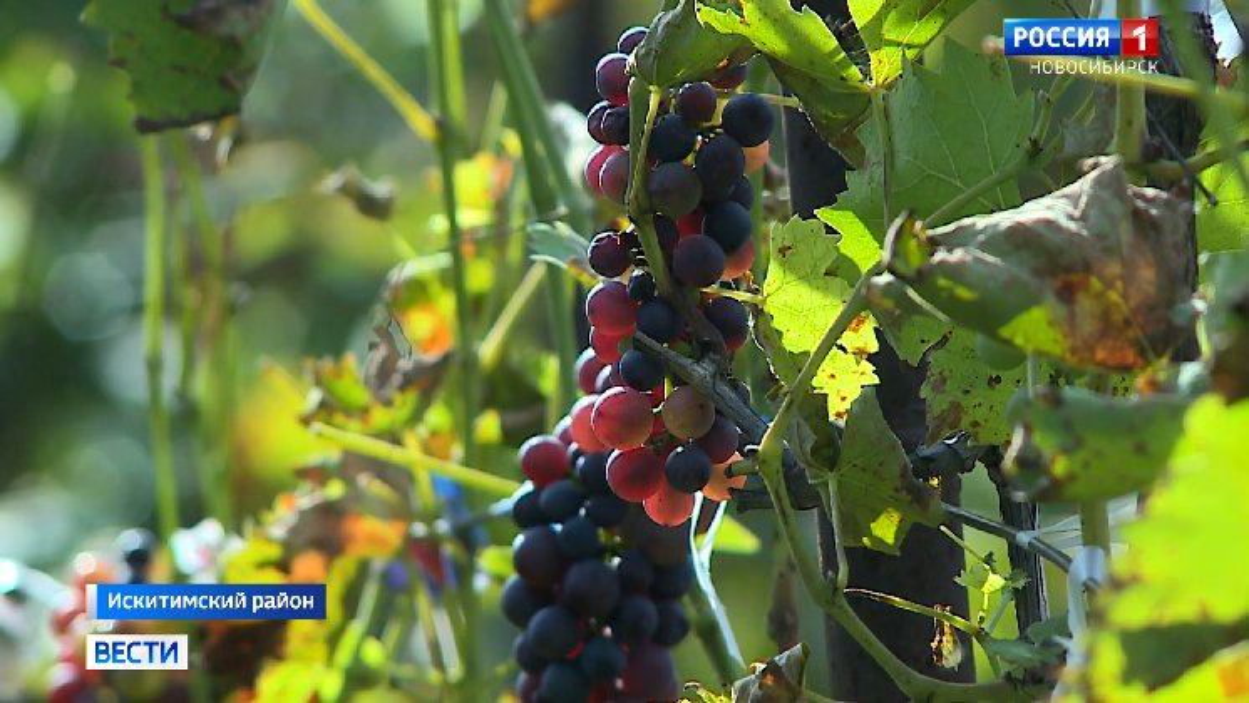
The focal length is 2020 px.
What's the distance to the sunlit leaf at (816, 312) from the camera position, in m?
Close to 0.563 metres.
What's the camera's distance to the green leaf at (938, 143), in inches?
Looks like 21.7 inches.
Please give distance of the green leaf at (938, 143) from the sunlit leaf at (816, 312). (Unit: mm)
About 57 millimetres.
